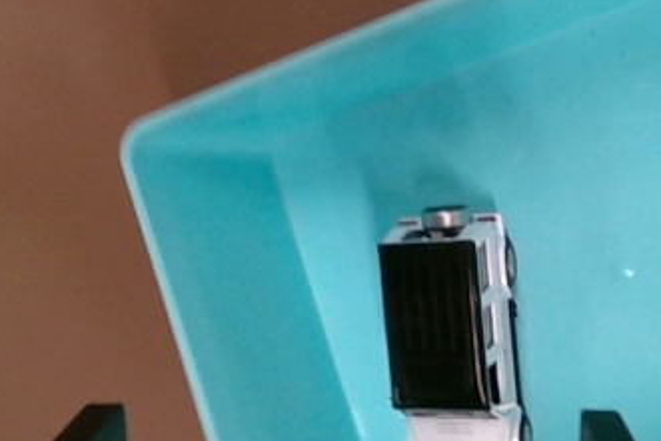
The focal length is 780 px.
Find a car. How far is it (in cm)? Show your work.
Pixel: (448, 260)
Opposite edges: (388, 359), (515, 347)
Span in pixels = sqrt((515 - 388)^2 + (359 - 347)^2) = 128 px
Physical span ≈ 5.8 cm
Depth = focal length * physical span / span in pixels = 780 * 5.8 / 128 = 35.3 cm
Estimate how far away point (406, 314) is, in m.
0.329
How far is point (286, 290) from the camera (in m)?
0.375
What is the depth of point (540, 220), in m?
0.363
